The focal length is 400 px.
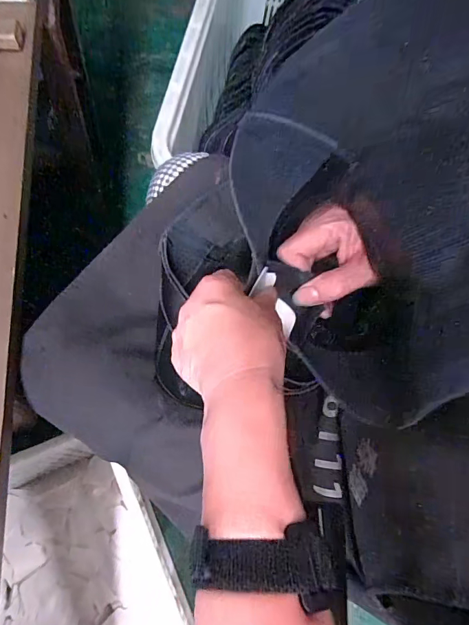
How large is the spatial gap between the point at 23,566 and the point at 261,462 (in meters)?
0.680

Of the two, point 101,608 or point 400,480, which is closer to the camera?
point 400,480

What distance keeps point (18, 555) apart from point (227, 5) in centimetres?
121.7

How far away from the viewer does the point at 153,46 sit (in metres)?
1.172

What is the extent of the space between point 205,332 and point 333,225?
118 millimetres

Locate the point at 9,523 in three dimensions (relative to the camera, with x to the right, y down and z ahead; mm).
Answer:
(-409, 387, 629)

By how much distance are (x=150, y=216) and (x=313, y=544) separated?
0.370 metres

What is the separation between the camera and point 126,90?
1066 millimetres

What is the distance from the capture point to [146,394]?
37.7 cm

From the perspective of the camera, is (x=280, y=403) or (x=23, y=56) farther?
(x=23, y=56)

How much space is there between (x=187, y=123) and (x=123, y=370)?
2.172 feet

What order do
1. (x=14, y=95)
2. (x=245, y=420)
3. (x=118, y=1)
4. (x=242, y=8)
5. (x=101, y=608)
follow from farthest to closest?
(x=118, y=1) > (x=242, y=8) > (x=101, y=608) > (x=14, y=95) > (x=245, y=420)

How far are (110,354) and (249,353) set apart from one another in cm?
21.4

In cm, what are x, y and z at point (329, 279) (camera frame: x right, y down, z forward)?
(6.3, -1.9, 29.7)

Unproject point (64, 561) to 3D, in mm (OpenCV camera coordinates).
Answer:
(-302, 447, 621)

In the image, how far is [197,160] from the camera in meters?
0.473

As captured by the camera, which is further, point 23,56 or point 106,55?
point 106,55

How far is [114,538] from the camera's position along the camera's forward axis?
2.117ft

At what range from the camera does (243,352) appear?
23.2 cm

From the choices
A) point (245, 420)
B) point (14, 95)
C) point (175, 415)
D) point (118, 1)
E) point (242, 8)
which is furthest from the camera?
point (118, 1)

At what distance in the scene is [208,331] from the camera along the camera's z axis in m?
0.254

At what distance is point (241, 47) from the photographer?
1023mm

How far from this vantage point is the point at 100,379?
0.375m
